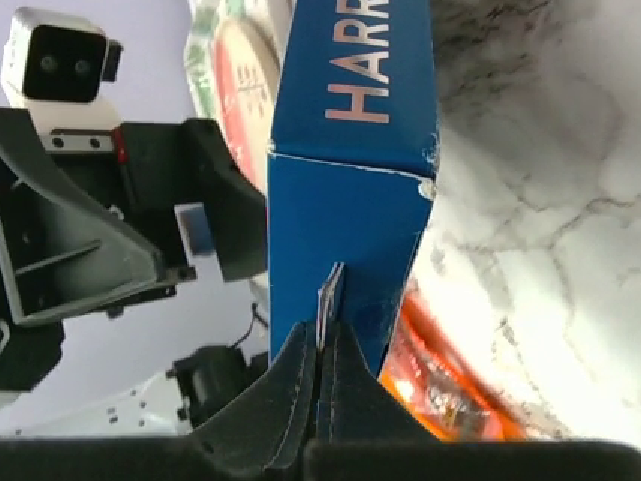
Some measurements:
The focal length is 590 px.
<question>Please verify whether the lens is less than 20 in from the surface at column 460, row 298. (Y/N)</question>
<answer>Y.</answer>
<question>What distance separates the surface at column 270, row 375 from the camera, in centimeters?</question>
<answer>10.5 cm.</answer>
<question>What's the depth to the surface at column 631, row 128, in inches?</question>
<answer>6.7 in.</answer>
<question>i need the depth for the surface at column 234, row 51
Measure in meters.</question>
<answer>0.532 m.</answer>
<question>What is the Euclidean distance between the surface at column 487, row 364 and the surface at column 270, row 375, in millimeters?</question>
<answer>213 mm.</answer>
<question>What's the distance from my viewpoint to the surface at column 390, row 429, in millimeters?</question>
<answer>79 mm.</answer>
